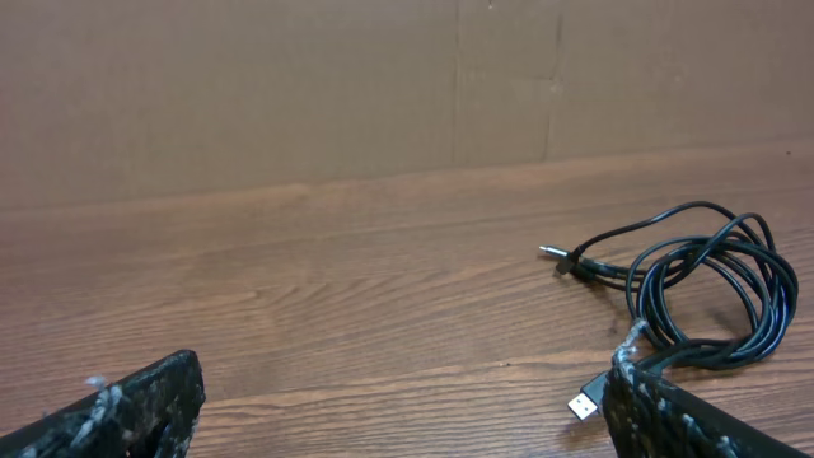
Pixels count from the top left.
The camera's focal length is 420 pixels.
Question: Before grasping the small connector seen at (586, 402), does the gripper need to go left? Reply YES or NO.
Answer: NO

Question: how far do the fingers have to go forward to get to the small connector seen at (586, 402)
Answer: The small connector seen at (586, 402) is 10.2cm ahead.

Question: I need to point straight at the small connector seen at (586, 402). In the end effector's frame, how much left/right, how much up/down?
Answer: It's 10.6cm to the right and 12.6cm down.

